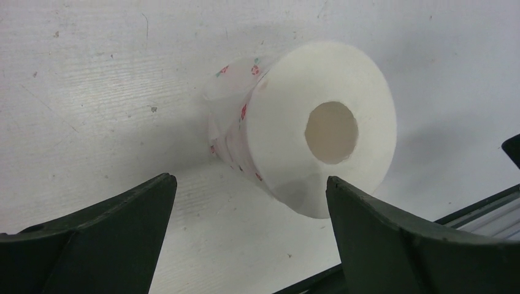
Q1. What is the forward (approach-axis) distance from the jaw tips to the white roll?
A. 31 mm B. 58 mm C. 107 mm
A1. A

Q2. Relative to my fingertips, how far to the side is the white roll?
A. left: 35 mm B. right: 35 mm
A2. B

